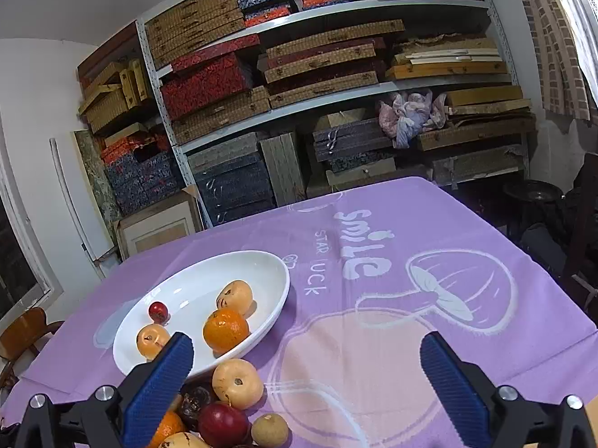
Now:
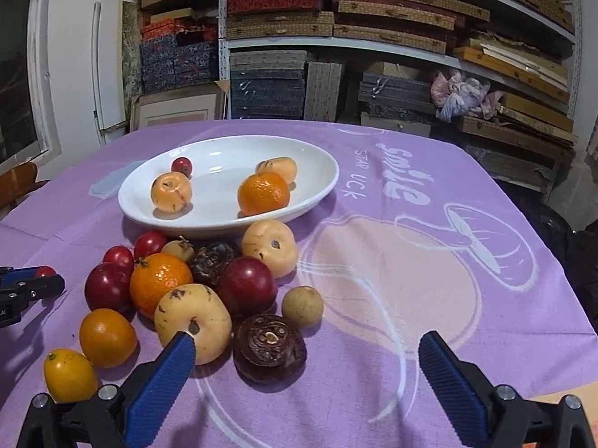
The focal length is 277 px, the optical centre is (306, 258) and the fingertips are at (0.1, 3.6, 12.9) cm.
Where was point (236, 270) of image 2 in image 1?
[208, 415]
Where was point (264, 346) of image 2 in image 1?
out of view
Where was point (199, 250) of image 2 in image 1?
[184, 397]
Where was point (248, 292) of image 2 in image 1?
[221, 432]
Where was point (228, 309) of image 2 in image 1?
[211, 445]
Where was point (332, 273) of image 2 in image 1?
[297, 389]
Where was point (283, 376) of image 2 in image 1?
out of view
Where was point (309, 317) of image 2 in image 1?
[273, 442]
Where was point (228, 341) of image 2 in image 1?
out of view
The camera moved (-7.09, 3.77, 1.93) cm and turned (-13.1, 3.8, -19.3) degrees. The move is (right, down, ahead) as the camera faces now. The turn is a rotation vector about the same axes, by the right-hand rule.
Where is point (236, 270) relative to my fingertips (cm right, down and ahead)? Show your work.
Match in image 1: (208, 415)
Lens distortion: too large to triangulate
Estimated depth ≈ 16.3 cm
Right of the camera = (x - centre x) · depth / focal length = (236 - 306) · 16.3 / 277 = -4.1 cm
Down from the camera = (y - centre y) · depth / focal length = (270 - 258) · 16.3 / 277 = 0.7 cm
Offset = (right, down, depth) - fingertips = (-4.1, 0.7, 16.3) - (0.1, 3.6, 12.9) = (-4.2, -2.9, 3.4) cm
Would closing now pinch that exact spot? no
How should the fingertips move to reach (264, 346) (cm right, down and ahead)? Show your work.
Match in image 1: out of view, so can't triangulate
Estimated depth ≈ 14.2 cm
Right of the camera ≈ -2.2 cm
Down from the camera ≈ 4.7 cm
Offset = (right, down, depth) - fingertips = (-2.2, 4.7, 14.2) - (0.1, 3.6, 12.9) = (-2.3, 1.1, 1.3) cm
Would closing now pinch that exact spot? maybe
